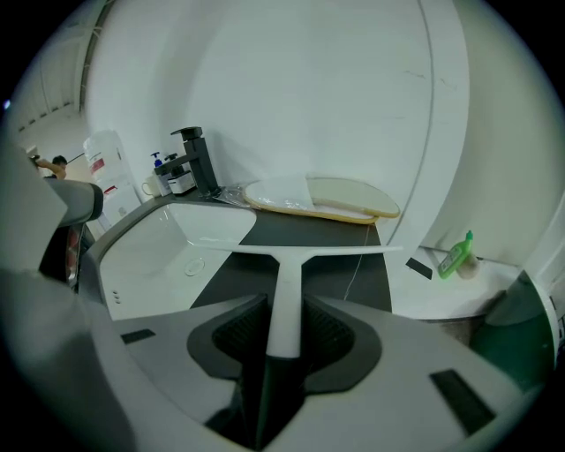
What is the depth value of the point at (335, 184)?
23.5 cm.

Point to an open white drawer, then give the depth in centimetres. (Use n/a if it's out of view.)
n/a

Which is nearer in depth, the point at (169, 212) or the dark counter at pixel (326, 233)? (Use n/a if it's out of view.)
The dark counter at pixel (326, 233).

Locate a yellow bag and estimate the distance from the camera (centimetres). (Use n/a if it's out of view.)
n/a

